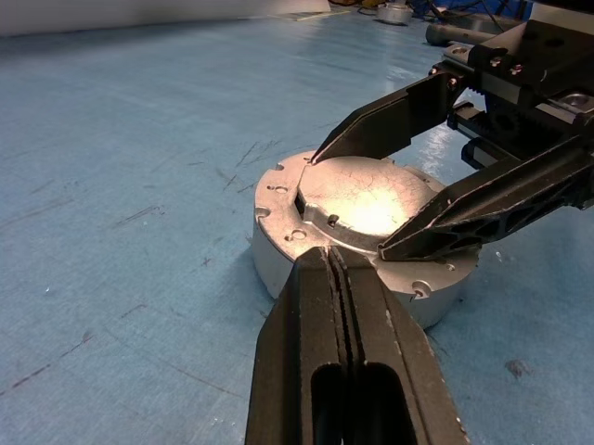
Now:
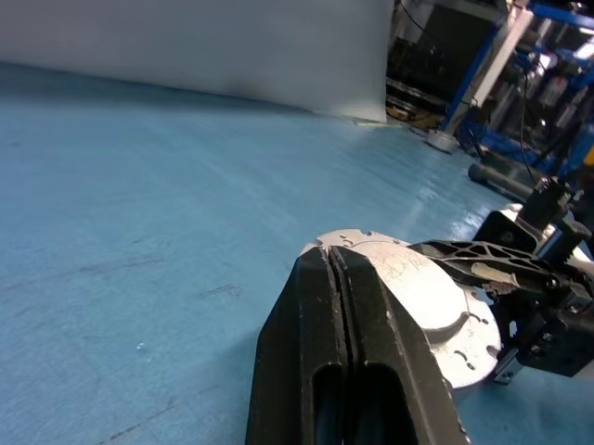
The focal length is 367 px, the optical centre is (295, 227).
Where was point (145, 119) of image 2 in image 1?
[41, 69]
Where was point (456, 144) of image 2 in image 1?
[409, 12]
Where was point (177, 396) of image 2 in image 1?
[94, 327]
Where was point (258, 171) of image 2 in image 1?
[183, 90]
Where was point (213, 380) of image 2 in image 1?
[136, 301]
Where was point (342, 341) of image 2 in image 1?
on the gripper
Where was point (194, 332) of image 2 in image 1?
[112, 261]
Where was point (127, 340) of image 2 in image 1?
[30, 288]
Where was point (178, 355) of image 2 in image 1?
[94, 287]
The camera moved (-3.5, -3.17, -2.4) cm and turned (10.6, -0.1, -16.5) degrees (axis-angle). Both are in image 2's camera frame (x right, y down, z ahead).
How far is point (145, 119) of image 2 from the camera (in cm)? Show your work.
Same point in image 1: (41, 69)
Lens distortion: small
Without the rotation = (41, 69) rotated by (-10.6, 0.1, 16.5) degrees = (103, 85)
Shift in x = 103 - 145 = -42 px
Pixels from centre = 103 - 295 = -192 px
Depth = (focal length * move right - pixels from centre * move ahead) / shift = (367 * (-3.5) - (-192) * (-2.4)) / (-42) = (-1284.5 - 460.8) / (-42) = -1745.3 / (-42) = 41.6 cm
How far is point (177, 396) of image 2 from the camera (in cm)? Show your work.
Same point in image 1: (94, 327)
Lens distortion: small
Without the rotation = (94, 327) rotated by (-10.6, 0.1, 16.5) degrees = (53, 337)
Shift in x = 53 - 177 = -124 px
Pixels from centre = 53 - 295 = -242 px
Depth = (focal length * move right - pixels from centre * move ahead) / shift = (367 * (-3.5) - (-242) * (-2.4)) / (-124) = (-1284.5 - 580.8) / (-124) = -1865.3 / (-124) = 15.0 cm
